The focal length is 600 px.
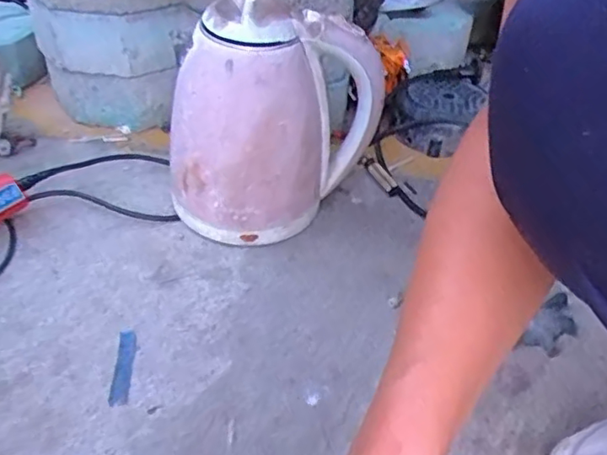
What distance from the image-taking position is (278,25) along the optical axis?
0.508 m

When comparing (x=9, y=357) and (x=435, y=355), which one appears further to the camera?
(x=9, y=357)

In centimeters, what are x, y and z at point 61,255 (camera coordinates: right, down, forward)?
(-23.4, 2.7, 58.1)

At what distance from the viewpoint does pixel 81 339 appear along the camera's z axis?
0.507 metres

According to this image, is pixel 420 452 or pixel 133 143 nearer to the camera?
pixel 420 452

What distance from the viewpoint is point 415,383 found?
283 millimetres

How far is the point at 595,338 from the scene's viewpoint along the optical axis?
53.7cm

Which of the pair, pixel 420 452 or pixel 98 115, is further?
pixel 98 115

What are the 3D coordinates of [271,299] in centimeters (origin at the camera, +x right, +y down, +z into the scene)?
(-2.9, 6.7, 55.7)

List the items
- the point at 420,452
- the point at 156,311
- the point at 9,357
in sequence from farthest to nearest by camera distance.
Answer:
the point at 156,311 > the point at 9,357 > the point at 420,452

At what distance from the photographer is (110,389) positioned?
1.551 feet

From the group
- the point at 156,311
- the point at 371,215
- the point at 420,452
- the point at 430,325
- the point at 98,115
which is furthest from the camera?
the point at 98,115

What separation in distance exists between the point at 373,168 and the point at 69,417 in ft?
1.401

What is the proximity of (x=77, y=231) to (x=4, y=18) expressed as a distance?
1.343 feet

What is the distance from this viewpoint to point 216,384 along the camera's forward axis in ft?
1.585

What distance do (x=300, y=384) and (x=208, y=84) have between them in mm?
265

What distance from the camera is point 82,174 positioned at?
644 mm

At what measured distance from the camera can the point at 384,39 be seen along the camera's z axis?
845 millimetres

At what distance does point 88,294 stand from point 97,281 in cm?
1.8

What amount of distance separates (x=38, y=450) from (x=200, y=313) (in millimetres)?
168

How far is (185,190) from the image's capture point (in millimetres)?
583

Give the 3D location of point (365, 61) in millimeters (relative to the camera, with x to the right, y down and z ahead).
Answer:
(55, -148, 534)

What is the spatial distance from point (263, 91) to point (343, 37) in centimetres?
8.9
